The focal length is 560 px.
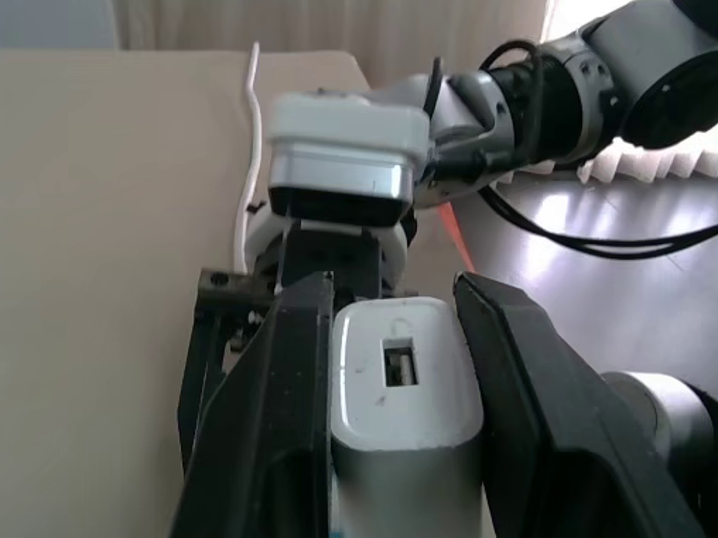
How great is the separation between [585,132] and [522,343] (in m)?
0.253

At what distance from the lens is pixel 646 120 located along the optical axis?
0.958 feet

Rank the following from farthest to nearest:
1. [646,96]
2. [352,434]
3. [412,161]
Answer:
[646,96] → [412,161] → [352,434]

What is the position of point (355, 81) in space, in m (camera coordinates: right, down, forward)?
(-0.004, -0.208, 0.607)

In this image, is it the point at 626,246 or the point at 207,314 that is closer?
the point at 207,314

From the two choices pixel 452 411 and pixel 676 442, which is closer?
pixel 452 411

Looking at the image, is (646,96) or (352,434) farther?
(646,96)

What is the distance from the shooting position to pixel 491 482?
0.248ft

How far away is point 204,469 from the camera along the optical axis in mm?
61

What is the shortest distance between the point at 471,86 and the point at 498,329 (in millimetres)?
239

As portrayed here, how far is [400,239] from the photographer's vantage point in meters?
0.214

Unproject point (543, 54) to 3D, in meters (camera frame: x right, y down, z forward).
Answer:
(0.096, -0.112, 0.289)

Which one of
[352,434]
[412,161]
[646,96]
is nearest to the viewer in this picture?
[352,434]

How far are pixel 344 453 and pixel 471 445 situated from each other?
16 mm

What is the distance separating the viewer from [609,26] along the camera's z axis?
0.303 meters

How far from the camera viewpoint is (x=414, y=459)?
0.072m

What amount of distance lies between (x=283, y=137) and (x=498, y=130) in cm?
15.1

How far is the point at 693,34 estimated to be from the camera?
27.6 cm

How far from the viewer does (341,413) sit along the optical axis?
0.249ft

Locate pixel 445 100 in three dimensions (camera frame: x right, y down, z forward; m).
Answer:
(0.045, -0.087, 0.285)

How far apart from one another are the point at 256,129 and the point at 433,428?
44.3cm

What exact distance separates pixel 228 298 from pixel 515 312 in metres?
0.141

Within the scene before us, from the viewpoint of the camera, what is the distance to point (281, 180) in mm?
168
